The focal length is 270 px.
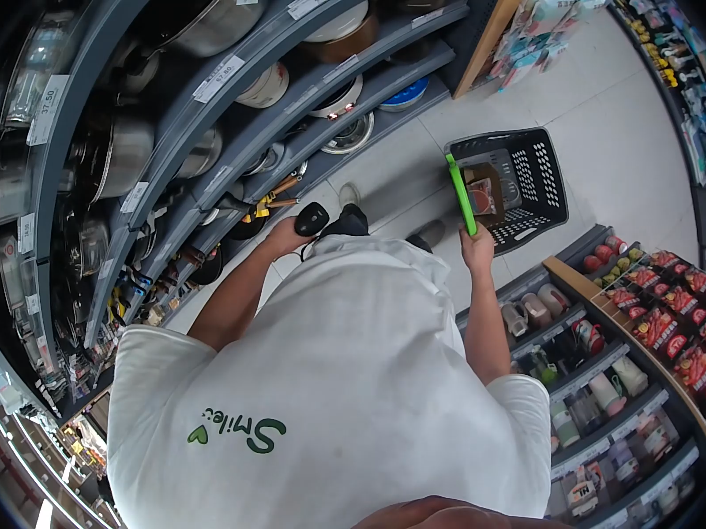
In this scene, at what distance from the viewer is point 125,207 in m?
0.42

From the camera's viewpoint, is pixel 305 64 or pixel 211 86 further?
pixel 305 64

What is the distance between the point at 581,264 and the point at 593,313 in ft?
1.41

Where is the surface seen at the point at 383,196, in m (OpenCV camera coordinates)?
(0.156, -0.350, 1.354)

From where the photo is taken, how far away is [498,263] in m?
1.34

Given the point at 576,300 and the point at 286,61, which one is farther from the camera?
the point at 576,300

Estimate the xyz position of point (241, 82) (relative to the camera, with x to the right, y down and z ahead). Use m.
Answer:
(-0.191, -0.312, 0.360)

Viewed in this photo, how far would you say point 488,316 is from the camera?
18.52 inches

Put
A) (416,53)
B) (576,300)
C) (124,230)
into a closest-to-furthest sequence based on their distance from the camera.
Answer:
(124,230), (416,53), (576,300)

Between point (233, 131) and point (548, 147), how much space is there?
1.05 metres

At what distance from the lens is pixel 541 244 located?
128.2cm

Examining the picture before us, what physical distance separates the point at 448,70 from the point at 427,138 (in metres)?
0.38

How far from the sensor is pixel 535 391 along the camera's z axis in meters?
0.28

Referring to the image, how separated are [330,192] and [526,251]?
45.31 inches

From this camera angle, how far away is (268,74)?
48.5cm

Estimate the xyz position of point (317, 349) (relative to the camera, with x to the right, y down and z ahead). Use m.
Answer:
(-0.032, 0.079, 0.242)

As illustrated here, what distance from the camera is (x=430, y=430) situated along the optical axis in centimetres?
18.9

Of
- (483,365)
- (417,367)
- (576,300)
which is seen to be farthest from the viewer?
(576,300)

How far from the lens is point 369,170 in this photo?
1.32 metres

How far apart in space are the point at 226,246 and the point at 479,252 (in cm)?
133.5

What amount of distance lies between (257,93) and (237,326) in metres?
0.51

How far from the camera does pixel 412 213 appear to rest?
1.36 metres
